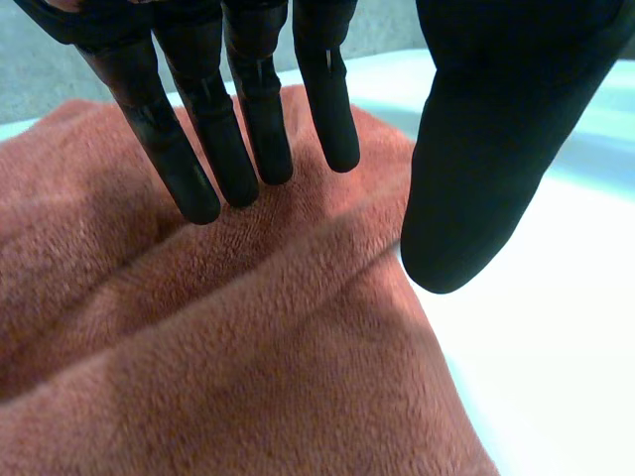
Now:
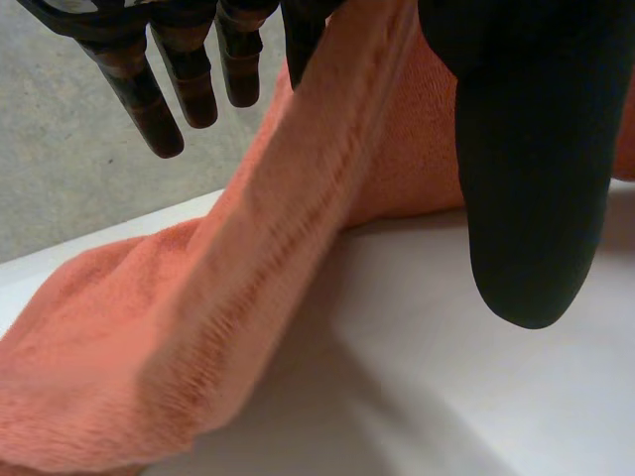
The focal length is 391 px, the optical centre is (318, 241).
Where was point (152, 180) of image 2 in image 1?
out of view
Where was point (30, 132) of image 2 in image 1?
out of view
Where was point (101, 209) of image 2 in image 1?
out of view
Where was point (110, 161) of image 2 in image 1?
out of view
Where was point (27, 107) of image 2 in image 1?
out of view
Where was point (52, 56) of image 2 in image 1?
out of view
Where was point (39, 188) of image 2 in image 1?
out of view
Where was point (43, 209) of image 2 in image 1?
out of view
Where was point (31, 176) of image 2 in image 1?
out of view
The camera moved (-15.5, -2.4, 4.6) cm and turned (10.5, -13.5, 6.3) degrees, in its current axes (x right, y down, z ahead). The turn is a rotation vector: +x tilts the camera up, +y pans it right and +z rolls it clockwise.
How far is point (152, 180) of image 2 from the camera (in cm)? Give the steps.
In image 1: out of view, so can't triangulate
Estimated depth ≈ 61.7 cm
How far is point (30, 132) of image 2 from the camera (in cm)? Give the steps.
In image 1: out of view, so can't triangulate
Estimated depth ≈ 55.3 cm
